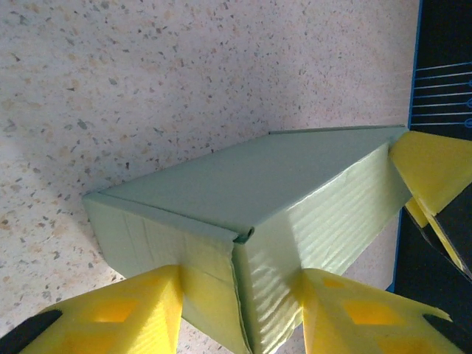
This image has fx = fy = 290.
Robot, how far are your fingertips from the box @ column 243, row 177?
Answer: 4.5 cm
